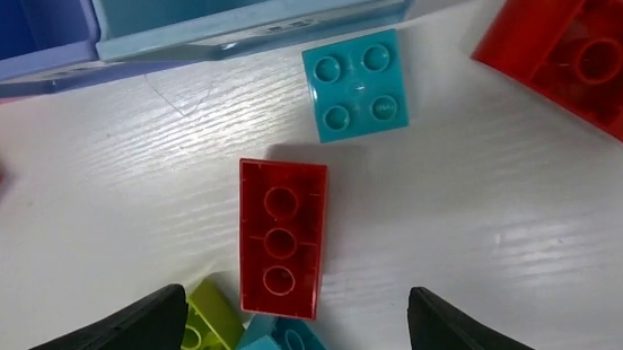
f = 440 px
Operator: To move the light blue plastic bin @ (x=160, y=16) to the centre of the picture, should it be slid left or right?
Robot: right
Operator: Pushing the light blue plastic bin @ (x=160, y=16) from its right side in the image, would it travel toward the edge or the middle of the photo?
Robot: the edge
